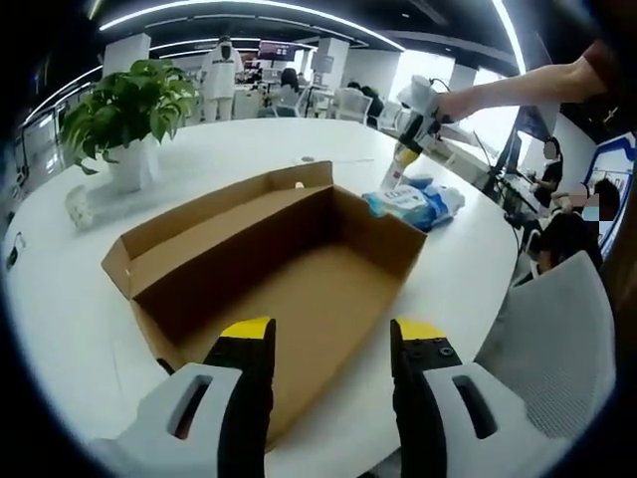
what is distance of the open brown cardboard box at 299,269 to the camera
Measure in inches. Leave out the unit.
11.2
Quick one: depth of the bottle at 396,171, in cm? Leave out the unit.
43.6
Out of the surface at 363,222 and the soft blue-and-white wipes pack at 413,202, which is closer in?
surface at 363,222
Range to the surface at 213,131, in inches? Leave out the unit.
27.1
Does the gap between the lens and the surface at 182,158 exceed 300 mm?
Yes
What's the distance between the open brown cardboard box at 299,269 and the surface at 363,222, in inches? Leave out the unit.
4.4
